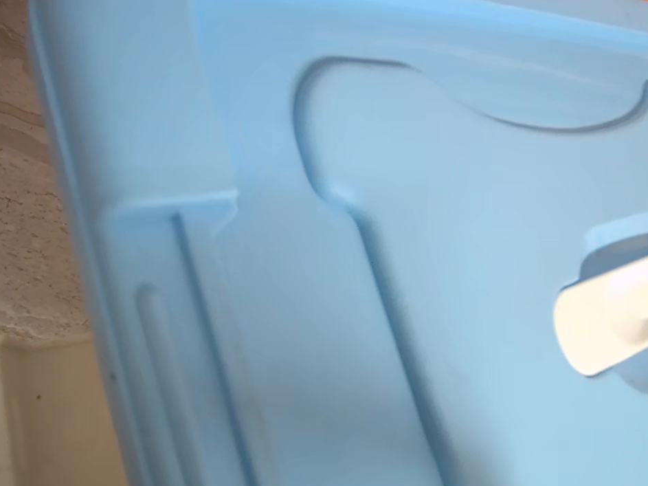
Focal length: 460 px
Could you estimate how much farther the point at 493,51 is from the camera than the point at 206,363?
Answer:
That's about 0.079 m.
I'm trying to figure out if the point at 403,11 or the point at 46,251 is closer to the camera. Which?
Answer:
It looks like the point at 403,11 is nearer.
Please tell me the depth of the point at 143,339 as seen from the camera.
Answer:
Maybe 0.080 m.
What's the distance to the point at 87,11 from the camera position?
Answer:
0.093 m or so.
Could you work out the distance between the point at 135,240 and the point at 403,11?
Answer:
About 0.103 m, straight-line.
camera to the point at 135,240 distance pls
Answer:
I'd say 0.085 m.
